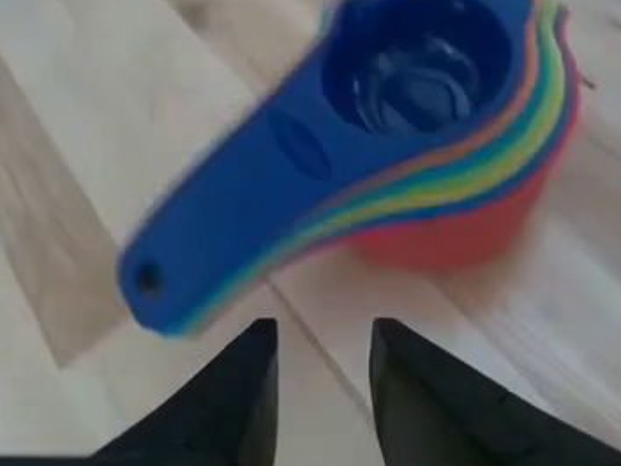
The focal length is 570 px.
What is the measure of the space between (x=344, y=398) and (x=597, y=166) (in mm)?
119

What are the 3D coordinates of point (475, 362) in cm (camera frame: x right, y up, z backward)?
(5.3, -4.2, -18.9)

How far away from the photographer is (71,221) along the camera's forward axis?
250mm

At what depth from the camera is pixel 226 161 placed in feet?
0.533

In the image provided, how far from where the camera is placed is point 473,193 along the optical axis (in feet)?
0.507

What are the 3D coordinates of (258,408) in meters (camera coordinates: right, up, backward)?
(-0.007, -0.022, -0.071)

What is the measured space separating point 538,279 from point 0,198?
0.785 ft

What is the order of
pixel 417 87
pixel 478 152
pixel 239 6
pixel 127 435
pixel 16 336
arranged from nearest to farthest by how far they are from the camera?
pixel 127 435
pixel 478 152
pixel 417 87
pixel 16 336
pixel 239 6

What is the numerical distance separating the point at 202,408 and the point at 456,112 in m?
0.126

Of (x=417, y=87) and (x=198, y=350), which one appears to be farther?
(x=198, y=350)

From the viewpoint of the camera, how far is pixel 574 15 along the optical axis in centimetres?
23.5

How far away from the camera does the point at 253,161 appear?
15.9 centimetres

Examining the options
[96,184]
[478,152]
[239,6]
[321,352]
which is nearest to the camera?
[478,152]

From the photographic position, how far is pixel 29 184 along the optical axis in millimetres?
266

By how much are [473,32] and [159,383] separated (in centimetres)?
15.8

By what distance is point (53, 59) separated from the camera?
0.299 m

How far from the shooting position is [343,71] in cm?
16.4

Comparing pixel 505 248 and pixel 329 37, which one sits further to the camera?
pixel 505 248

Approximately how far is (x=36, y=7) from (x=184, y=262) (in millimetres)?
245

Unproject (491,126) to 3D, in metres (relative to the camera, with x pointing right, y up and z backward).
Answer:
(0.045, 0.026, -0.146)

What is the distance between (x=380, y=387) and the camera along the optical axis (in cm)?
9.7

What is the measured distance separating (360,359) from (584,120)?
119 mm

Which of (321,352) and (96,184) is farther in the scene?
(96,184)
